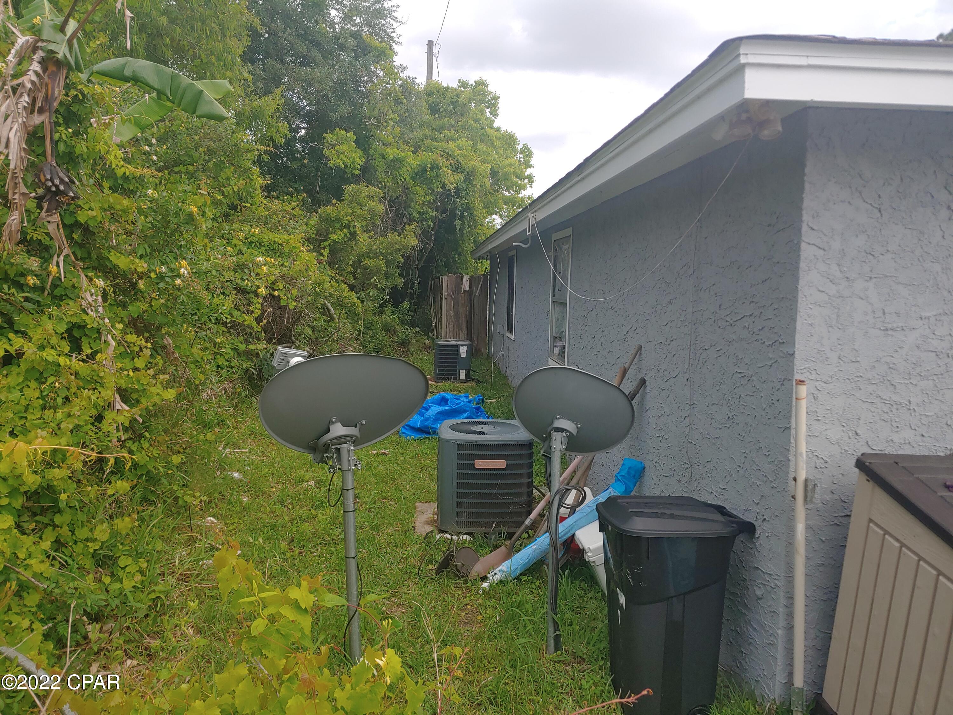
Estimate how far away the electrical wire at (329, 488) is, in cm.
306.7
